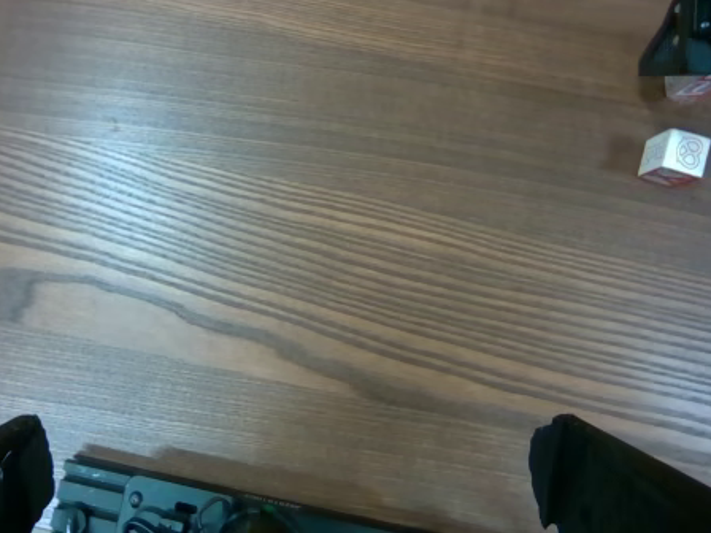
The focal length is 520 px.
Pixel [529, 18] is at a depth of 431 millimeters.
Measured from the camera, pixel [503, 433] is 395 millimeters away.
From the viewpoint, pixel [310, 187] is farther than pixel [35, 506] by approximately 316 millimeters.
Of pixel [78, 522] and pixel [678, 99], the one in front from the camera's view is pixel [78, 522].
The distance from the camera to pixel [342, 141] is 408 millimeters.
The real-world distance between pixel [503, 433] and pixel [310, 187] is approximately 235 millimeters.
